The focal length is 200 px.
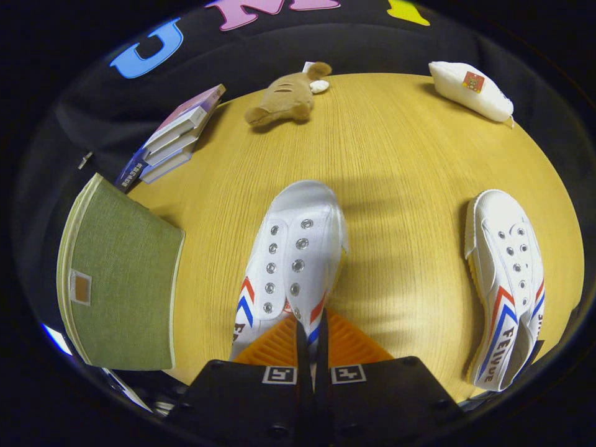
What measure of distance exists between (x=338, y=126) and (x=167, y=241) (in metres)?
0.33

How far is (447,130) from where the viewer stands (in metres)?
0.23

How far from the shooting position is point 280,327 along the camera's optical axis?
11.7 centimetres

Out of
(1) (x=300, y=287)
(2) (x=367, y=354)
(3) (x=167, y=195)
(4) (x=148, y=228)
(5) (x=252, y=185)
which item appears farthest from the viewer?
(3) (x=167, y=195)

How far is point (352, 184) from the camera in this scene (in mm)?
230

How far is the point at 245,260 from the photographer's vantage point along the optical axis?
22.8cm

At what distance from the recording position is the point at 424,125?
0.24m

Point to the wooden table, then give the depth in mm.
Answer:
(407, 155), 225 mm

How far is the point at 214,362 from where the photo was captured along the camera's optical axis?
6.6cm

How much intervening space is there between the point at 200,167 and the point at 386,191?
34.4 centimetres

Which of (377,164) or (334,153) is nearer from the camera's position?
(377,164)

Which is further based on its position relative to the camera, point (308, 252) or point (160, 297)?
point (160, 297)

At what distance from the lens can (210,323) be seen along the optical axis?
204 millimetres

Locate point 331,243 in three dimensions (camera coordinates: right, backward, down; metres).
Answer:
(0.024, -0.142, 0.016)

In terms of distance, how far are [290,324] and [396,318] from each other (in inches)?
3.93

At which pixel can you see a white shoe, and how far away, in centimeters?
(293, 248), 15.0 centimeters

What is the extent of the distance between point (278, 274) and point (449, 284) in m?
0.16

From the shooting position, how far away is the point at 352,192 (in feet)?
0.74

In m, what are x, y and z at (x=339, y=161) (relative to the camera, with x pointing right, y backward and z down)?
(0.054, -0.253, -0.094)
